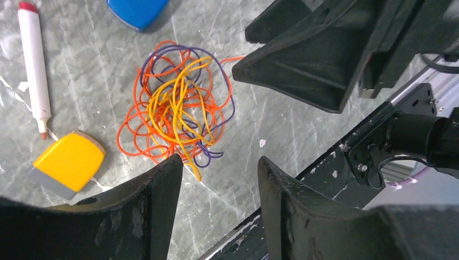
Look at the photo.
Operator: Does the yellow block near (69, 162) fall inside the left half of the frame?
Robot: yes
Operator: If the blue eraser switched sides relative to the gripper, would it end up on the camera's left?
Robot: no
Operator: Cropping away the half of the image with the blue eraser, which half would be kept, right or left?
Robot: right
